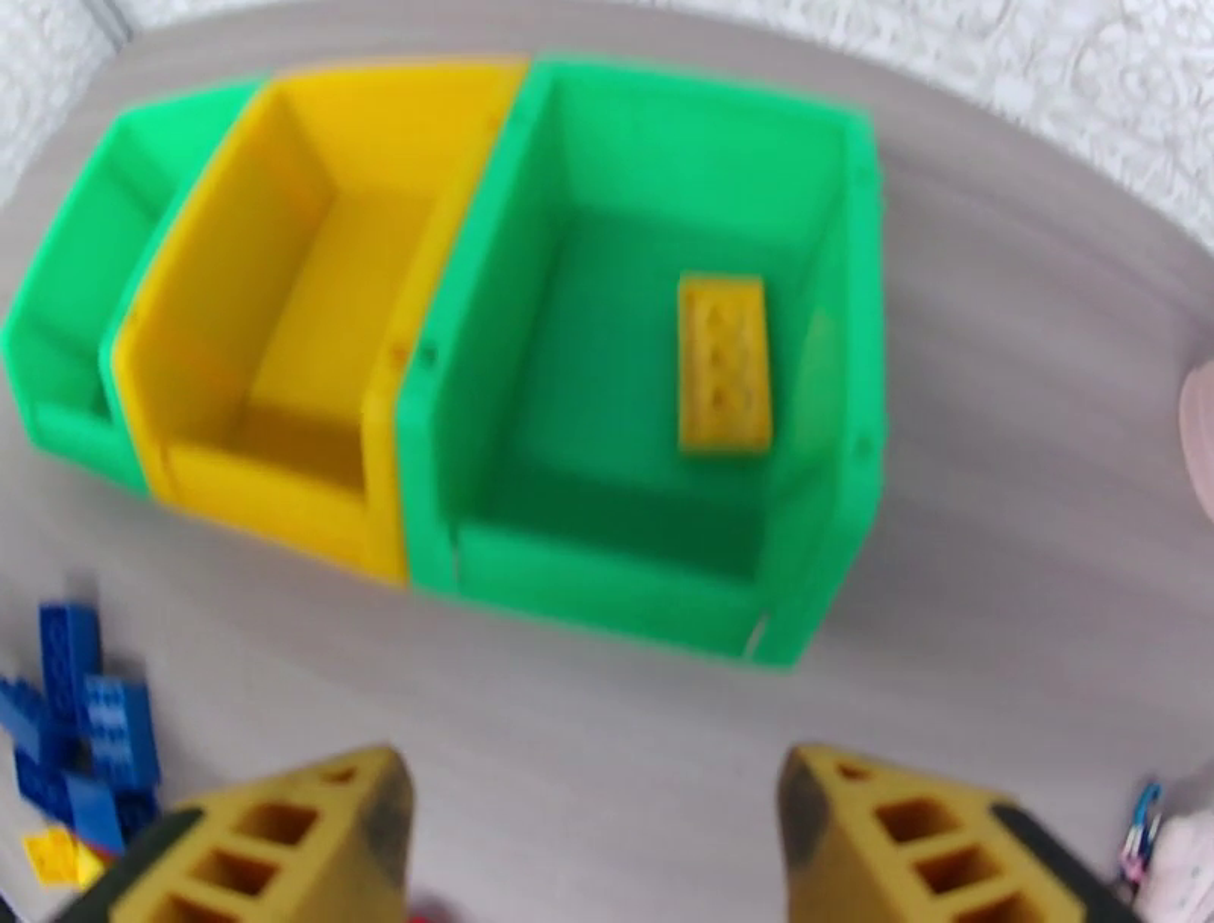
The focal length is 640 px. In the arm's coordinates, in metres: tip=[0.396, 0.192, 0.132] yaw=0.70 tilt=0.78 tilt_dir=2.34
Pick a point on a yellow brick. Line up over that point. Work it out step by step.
Yellow brick: at (723, 308)
Spot straight below the gripper: (636, 716)
Gap right in the picture: about 0.035 m
Gap up in the picture: about 0.143 m
Picture right, in the arm's axes = (cos(yaw), sin(yaw)) = (cos(0.70), sin(0.70)) = (0.765, 0.644)
Picture up, in the arm's axes = (-sin(yaw), cos(yaw)) = (-0.644, 0.765)
Move = gap right * picture right + gap up * picture up = 0.035 * (0.765, 0.644) + 0.143 * (-0.644, 0.765) = (-0.065, 0.132) m
Goal = tip + move = (0.396, 0.192) + (-0.065, 0.132) = (0.331, 0.324) m
Distance to move = sqrt((-0.065)^2 + 0.132^2) = 0.147 m
Lined up already (within 0.02 m)? 0.147 >= 0.02, so no
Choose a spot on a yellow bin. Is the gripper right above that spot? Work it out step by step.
Yellow bin: at (263, 351)
Spot straight below the gripper: (636, 716)
Gap right in the picture: about -0.159 m
Gap up in the picture: about 0.142 m
Picture right, in the arm's axes = (cos(yaw), sin(yaw)) = (cos(0.70), sin(0.70)) = (0.765, 0.644)
Picture up, in the arm's axes = (-sin(yaw), cos(yaw)) = (-0.644, 0.765)
Move = gap right * picture right + gap up * picture up = -0.159 * (0.765, 0.644) + 0.142 * (-0.644, 0.765) = (-0.213, 0.006) m
Goal = tip + move = (0.396, 0.192) + (-0.213, 0.006) = (0.183, 0.198) m
Distance to move = sqrt((-0.213)^2 + 0.006^2) = 0.213 m
Lined up (within 0.02 m)? 0.213 >= 0.02, so no
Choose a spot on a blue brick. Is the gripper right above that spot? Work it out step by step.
Blue brick: at (123, 758)
Spot straight below the gripper: (636, 716)
Gap right in the picture: about -0.220 m
Gap up in the picture: about -0.045 m
Picture right, in the arm's axes = (cos(yaw), sin(yaw)) = (cos(0.70), sin(0.70)) = (0.765, 0.644)
Picture up, in the arm's axes = (-sin(yaw), cos(yaw)) = (-0.644, 0.765)
Move = gap right * picture right + gap up * picture up = -0.220 * (0.765, 0.644) + (-0.045) * (-0.644, 0.765) = (-0.139, -0.176) m
Goal = tip + move = (0.396, 0.192) + (-0.139, -0.176) = (0.257, 0.016) m
Distance to move = sqrt((-0.139)^2 + (-0.176)^2) = 0.224 m
Lined up (within 0.02 m)? 0.224 >= 0.02, so no
